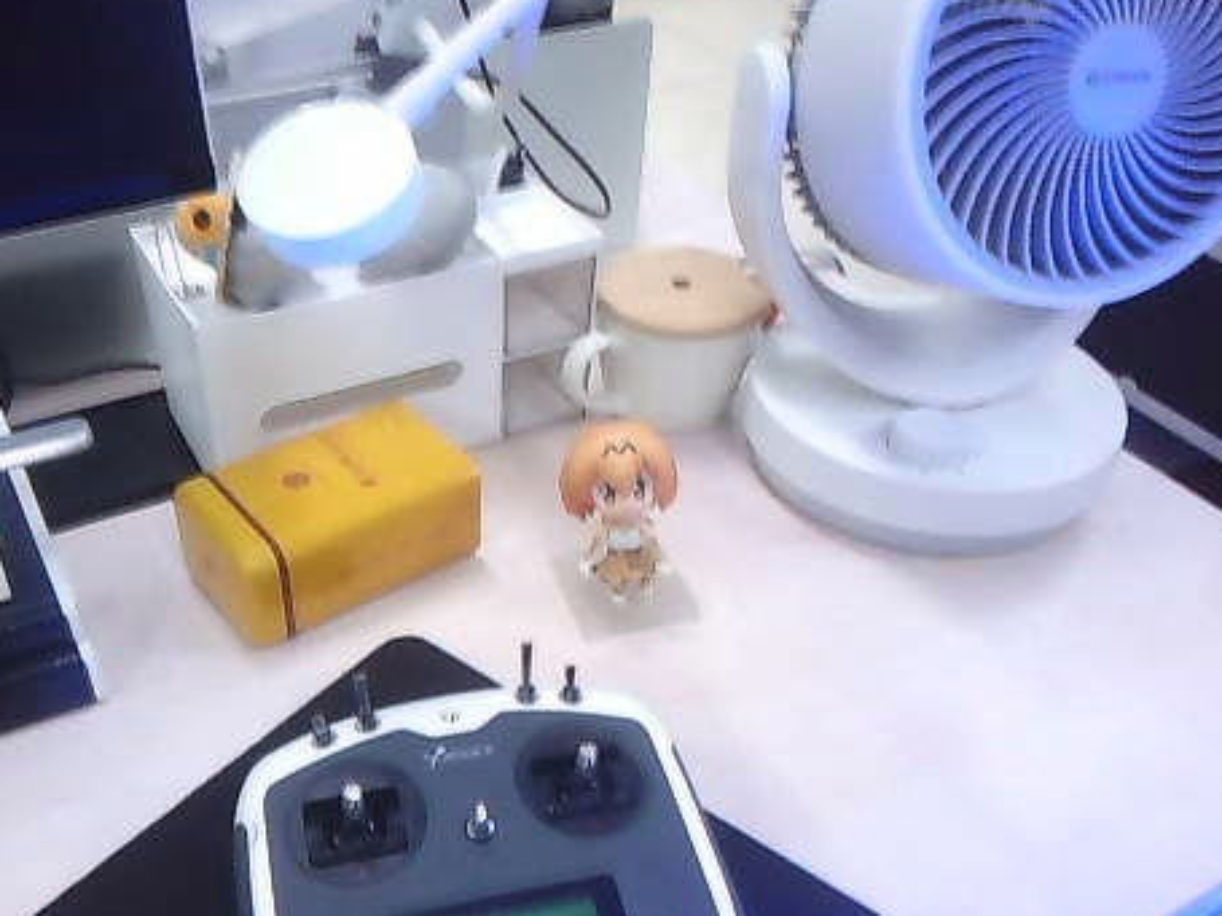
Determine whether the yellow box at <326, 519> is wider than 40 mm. yes
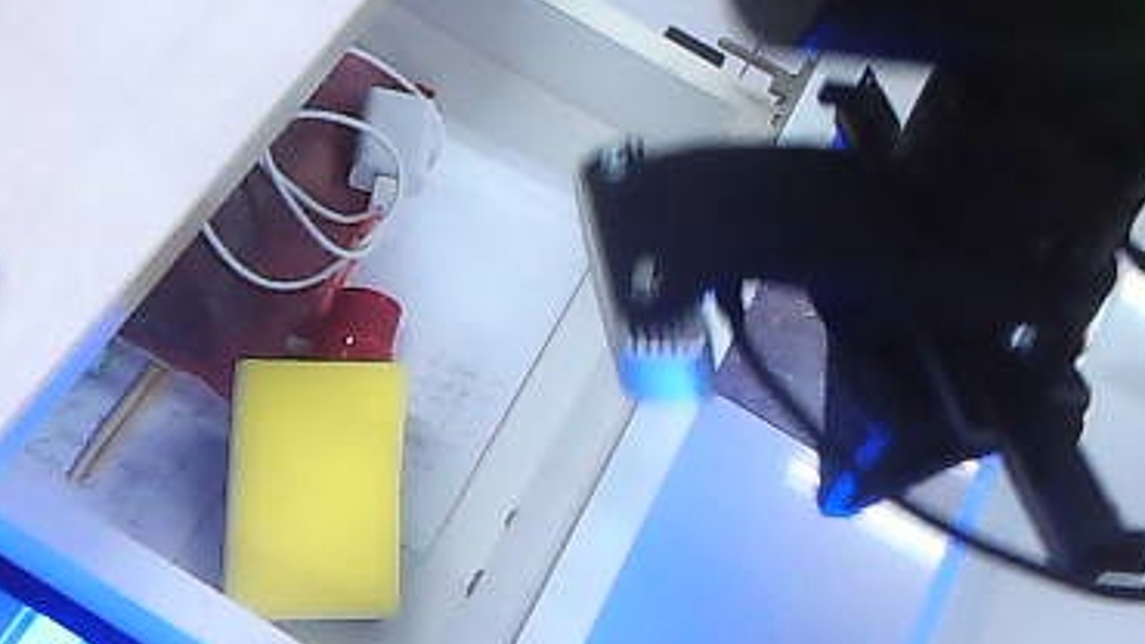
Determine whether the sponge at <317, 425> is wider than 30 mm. yes
